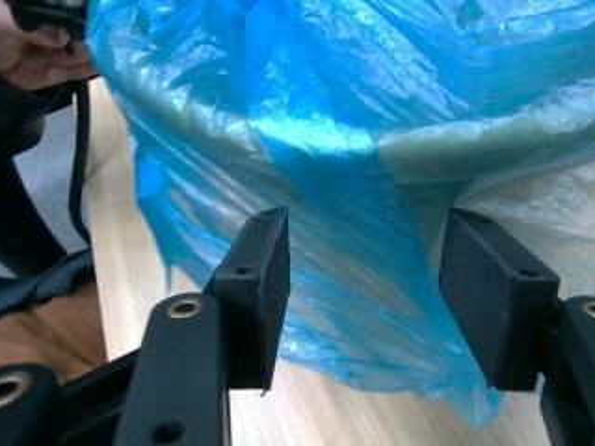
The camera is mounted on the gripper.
- larger camera distance pixel [123, 335] or pixel [337, 171]: Pixel [123, 335].
- est. distance pixel [93, 90] to pixel [75, 337]: 318 millimeters.
- pixel [80, 259] z-depth: 405 millimeters.
- sensor-to-pixel [93, 90] distance: 529 millimeters.
- pixel [283, 277] depth: 96 millimeters.
- sensor-to-pixel [75, 337] distance: 373 millimeters.
